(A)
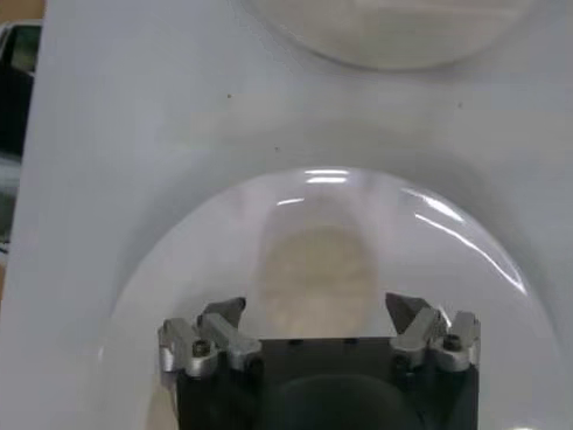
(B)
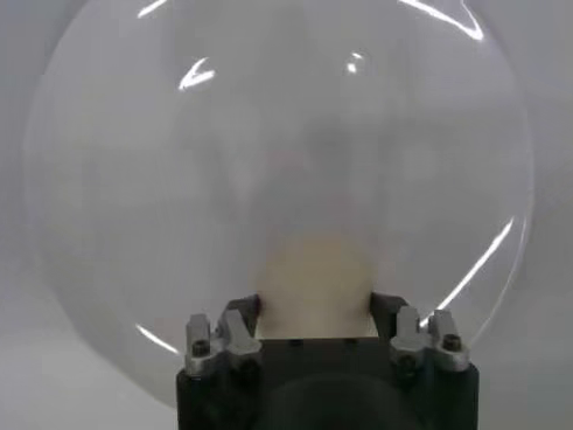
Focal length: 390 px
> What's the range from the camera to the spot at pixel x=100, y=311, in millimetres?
I'd say 247 millimeters.
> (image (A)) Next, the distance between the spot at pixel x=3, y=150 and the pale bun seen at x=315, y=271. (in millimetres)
They're about 757 millimeters apart.
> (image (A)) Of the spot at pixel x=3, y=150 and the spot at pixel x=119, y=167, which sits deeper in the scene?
Probably the spot at pixel x=3, y=150.
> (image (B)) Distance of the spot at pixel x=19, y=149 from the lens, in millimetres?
268 millimeters or so.
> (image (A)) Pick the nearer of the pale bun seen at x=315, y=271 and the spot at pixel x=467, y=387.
The spot at pixel x=467, y=387 is nearer the lens.
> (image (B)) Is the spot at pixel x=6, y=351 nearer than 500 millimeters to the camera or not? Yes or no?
Yes.
